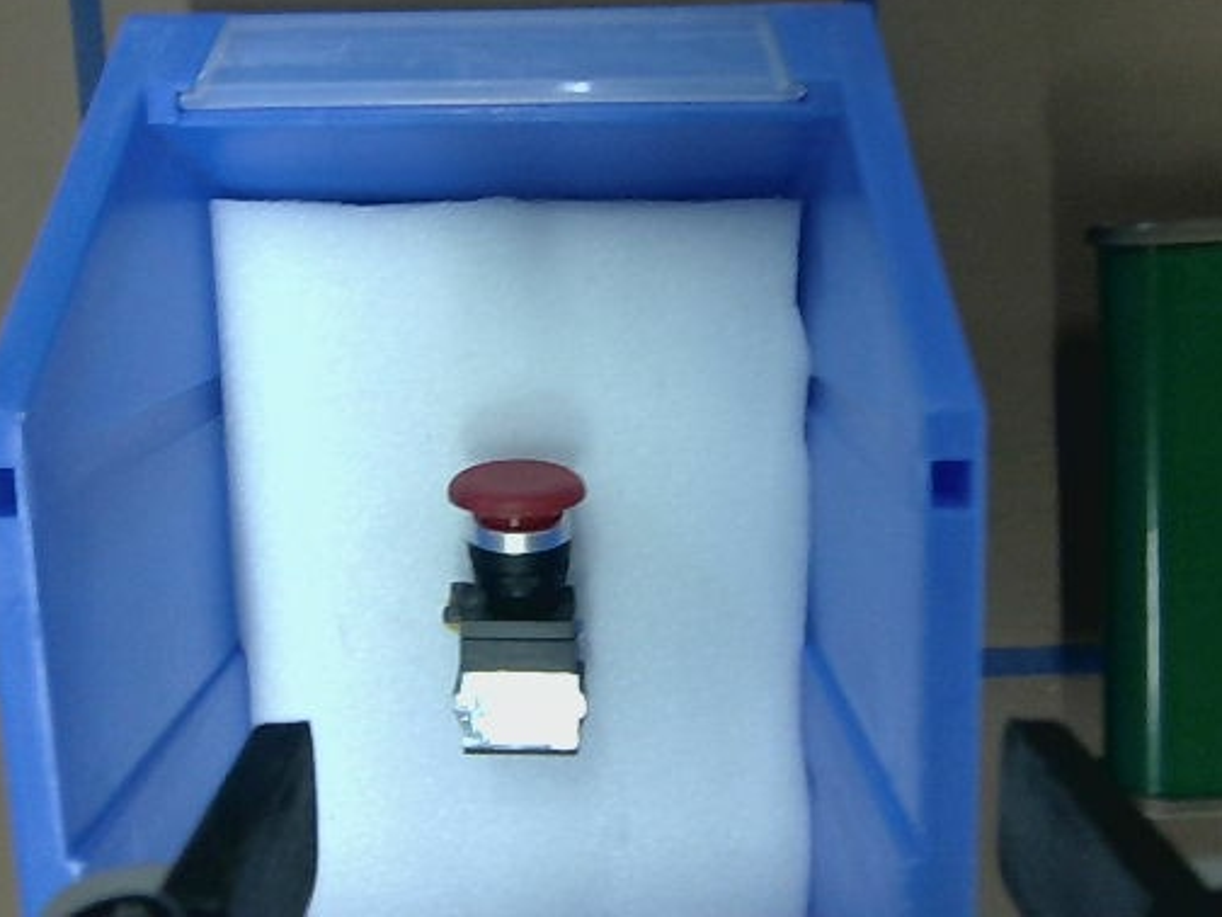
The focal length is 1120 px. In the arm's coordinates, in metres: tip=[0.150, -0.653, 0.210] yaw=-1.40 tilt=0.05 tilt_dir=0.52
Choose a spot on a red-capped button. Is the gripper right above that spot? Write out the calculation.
Red-capped button: at (512, 493)
Spot straight below the gripper: (638, 494)
Error right in the image ≈ -0.034 m
Error up in the image ≈ 0.008 m
Image right, in the arm's axes = (cos(yaw), sin(yaw)) = (cos(-1.40), sin(-1.40)) = (0.170, -0.985)
Image up, in the arm's axes = (-sin(yaw), cos(yaw)) = (0.985, 0.170)
Move = error right × image right + error up × image up = -0.034 × (0.170, -0.985) + 0.008 × (0.985, 0.170) = (0.002, 0.035) m
Target = tip + move = (0.150, -0.653) + (0.002, 0.035) = (0.152, -0.618) m
Distance to move = √(0.002² + 0.035²) = 0.035 m
Lined up (within 0.02 m)? 0.035 ≥ 0.02, so no
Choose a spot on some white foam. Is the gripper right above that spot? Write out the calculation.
White foam: at (614, 340)
Spot straight below the gripper: (638, 494)
Error right in the image ≈ -0.005 m
Error up in the image ≈ 0.046 m
Image right, in the arm's axes = (cos(yaw), sin(yaw)) = (cos(-1.40), sin(-1.40)) = (0.170, -0.985)
Image up, in the arm's axes = (-sin(yaw), cos(yaw)) = (0.985, 0.170)
Move = error right × image right + error up × image up = -0.005 × (0.170, -0.985) + 0.046 × (0.985, 0.170) = (0.044, 0.013) m
Target = tip + move = (0.150, -0.653) + (0.044, 0.013) = (0.194, -0.640) m
Distance to move = √(0.044² + 0.013²) = 0.046 m
Lined up (within 0.02 m)? 0.046 ≥ 0.02, so no
